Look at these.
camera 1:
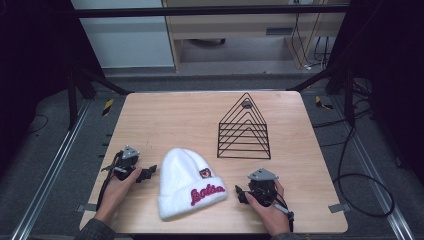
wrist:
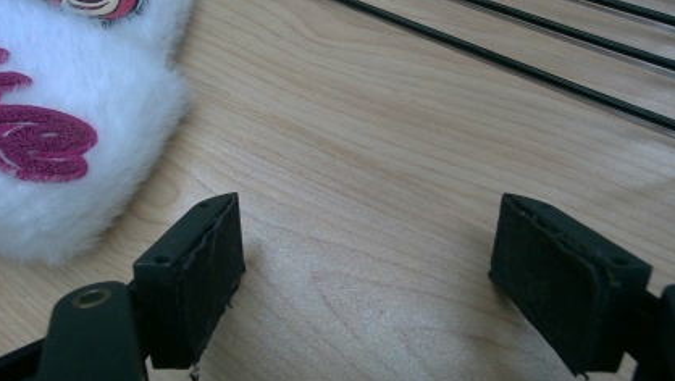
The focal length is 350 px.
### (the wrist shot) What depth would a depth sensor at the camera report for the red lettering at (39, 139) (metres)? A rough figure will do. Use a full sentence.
As far as I can tell, the red lettering at (39, 139) is 0.09 m from the camera.

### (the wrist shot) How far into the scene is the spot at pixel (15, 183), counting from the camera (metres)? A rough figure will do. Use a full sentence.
As far as I can tell, the spot at pixel (15, 183) is 0.08 m from the camera.

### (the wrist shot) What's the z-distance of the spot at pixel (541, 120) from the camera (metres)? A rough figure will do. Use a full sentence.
Measured from the camera, the spot at pixel (541, 120) is 0.13 m away.

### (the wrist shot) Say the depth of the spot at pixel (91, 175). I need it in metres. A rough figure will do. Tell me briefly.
The depth of the spot at pixel (91, 175) is 0.10 m.

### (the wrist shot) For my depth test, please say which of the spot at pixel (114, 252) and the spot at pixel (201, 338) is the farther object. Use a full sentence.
Of the pair the spot at pixel (114, 252) and the spot at pixel (201, 338), the one farther out is the spot at pixel (114, 252).

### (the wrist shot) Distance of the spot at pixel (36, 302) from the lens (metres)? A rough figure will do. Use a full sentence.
The spot at pixel (36, 302) lies at roughly 0.10 m from the camera.

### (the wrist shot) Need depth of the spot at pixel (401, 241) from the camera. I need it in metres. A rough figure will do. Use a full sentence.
The distance between the lens and the spot at pixel (401, 241) is 0.11 m.

